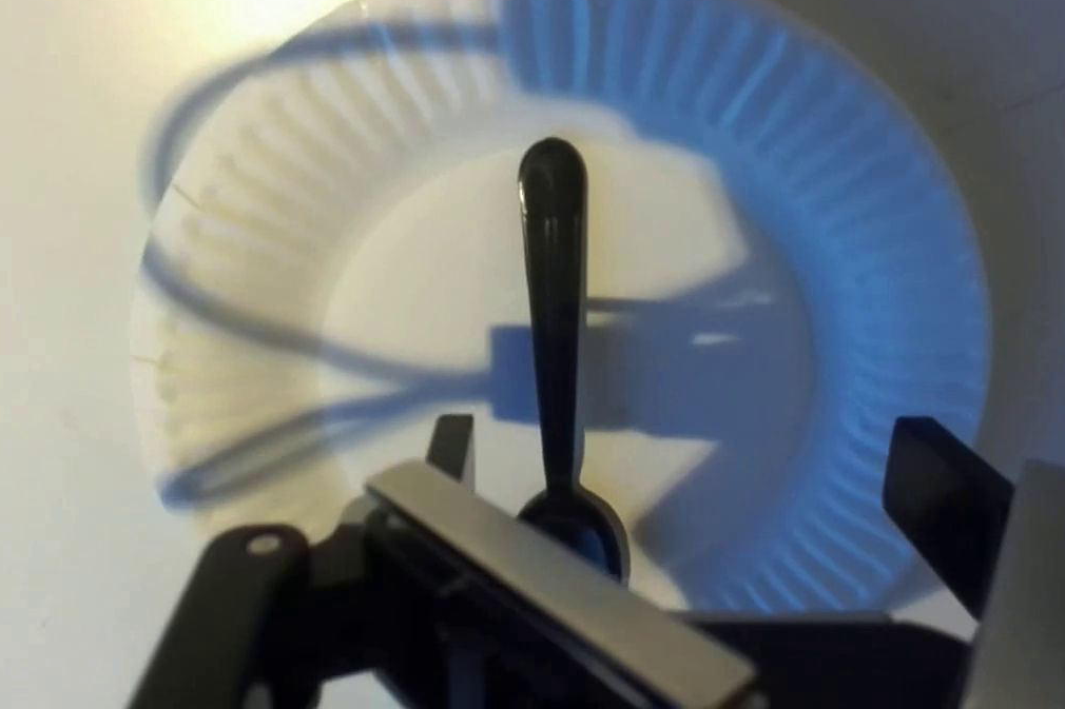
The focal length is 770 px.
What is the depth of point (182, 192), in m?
0.195
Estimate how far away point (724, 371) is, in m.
0.217
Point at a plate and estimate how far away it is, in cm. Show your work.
Pixel: (790, 310)
Edge pixels: (159, 204), (988, 338)
Span in pixels = √((988 − 159)² + (338 − 204)²) = 840 px
True span ≈ 21.4 cm
Depth = focal length × true span / span in pixels = 770 × 21.4 / 840 = 19.6 cm
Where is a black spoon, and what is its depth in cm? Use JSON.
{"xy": [569, 512], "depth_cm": 22.5}
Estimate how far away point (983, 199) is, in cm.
20.0
